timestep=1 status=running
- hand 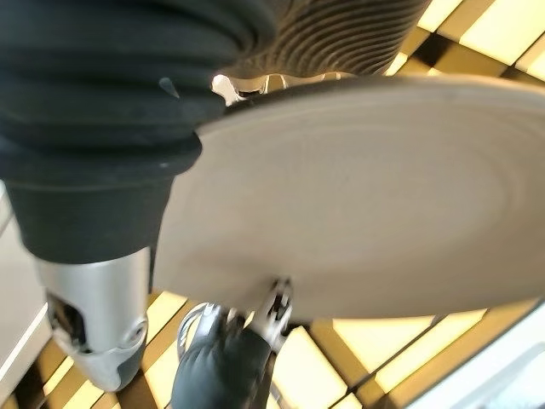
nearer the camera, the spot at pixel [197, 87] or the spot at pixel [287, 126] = spot at pixel [197, 87]
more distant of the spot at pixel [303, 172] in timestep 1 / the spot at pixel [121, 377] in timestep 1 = spot at pixel [303, 172] in timestep 1
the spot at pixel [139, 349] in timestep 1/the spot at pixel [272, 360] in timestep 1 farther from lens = spot at pixel [272, 360] in timestep 1
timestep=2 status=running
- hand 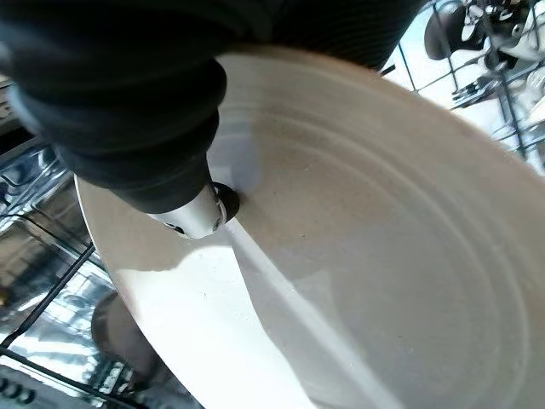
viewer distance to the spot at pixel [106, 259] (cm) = 17
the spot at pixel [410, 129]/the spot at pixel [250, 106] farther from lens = spot at pixel [250, 106]
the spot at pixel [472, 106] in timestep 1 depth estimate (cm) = 8
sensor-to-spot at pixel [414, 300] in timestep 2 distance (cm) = 10
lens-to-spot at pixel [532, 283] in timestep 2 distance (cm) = 7
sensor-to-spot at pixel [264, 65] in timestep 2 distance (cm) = 7
